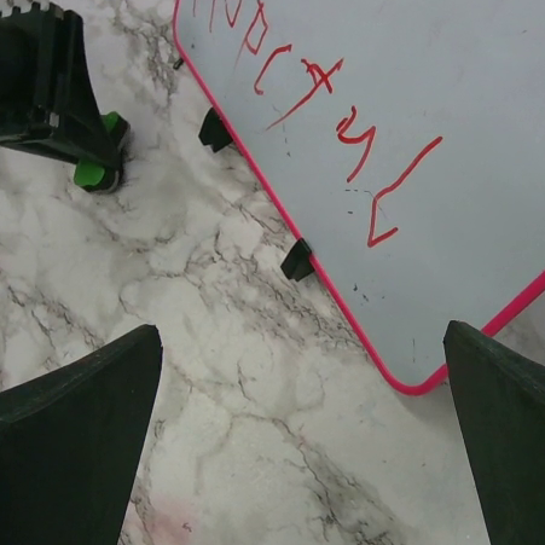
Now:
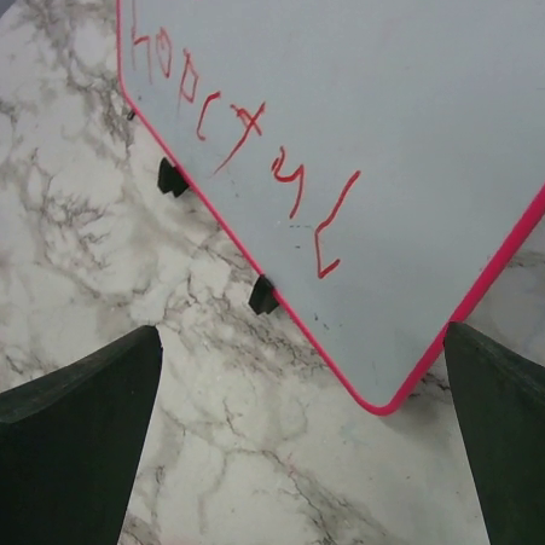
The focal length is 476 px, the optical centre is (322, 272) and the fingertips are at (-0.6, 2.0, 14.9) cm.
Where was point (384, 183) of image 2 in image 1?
[468, 152]
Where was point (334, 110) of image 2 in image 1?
[424, 72]
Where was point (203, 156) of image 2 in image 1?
[257, 111]
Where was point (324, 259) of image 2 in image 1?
[379, 227]
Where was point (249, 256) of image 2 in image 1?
[289, 219]
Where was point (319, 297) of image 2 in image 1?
[364, 267]
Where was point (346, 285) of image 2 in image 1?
[398, 256]
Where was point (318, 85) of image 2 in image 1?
[411, 44]
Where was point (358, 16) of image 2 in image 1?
out of view
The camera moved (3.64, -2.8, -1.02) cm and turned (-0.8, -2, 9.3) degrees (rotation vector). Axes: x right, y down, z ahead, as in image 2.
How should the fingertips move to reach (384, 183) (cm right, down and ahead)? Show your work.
Same point in image 1: (468, 152)
Lens distortion: small
Without the rotation = (468, 152) rotated by (0.8, 2, -9.3) degrees = (465, 120)
Disparity in x = 465 - 384 = 81 px
Pixels from centre = 465 - 322 = 143 px
Depth = (focal length · move right - pixels from centre · move ahead) / disparity = (476 · 3.64 - 143 · (-1.02)) / 81 = (1732.64 - (-145.86)) / 81 = 1878.5 / 81 = 23.2 cm
Right of the camera = (x - centre x) · depth / focal length = (384 - 322) · 23.2 / 476 = 3.0 cm
Down from the camera = (y - centre y) · depth / focal length = (183 - 272) · 23.2 / 476 = -4.3 cm
Offset = (right, down, depth) - fingertips = (3.0, -4.3, 23.2) - (-0.6, 2.0, 14.9) = (3.6, -6.3, 8.3) cm
Would the fingertips close on that exact spot? no
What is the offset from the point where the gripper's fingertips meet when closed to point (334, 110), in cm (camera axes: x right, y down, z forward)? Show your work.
Same point in image 1: (424, 72)
Lens distortion: small
Without the rotation = (424, 72) rotated by (0.8, 2, -9.3) degrees = (407, 47)
Disparity in x = 407 - 334 = 73 px
Pixels from centre = 407 - 322 = 85 px
Depth = (focal length · move right - pixels from centre · move ahead) / disparity = (476 · 3.64 - 85 · (-1.02)) / 73 = (1732.64 - (-86.7)) / 73 = 1819.34 / 73 = 24.9 cm
Right of the camera = (x - centre x) · depth / focal length = (334 - 322) · 24.9 / 476 = 0.6 cm
Down from the camera = (y - centre y) · depth / focal length = (110 - 272) · 24.9 / 476 = -8.5 cm
Offset = (right, down, depth) - fingertips = (0.6, -8.5, 24.9) - (-0.6, 2.0, 14.9) = (1.2, -10.5, 10.0) cm
Would the fingertips close on that exact spot? no
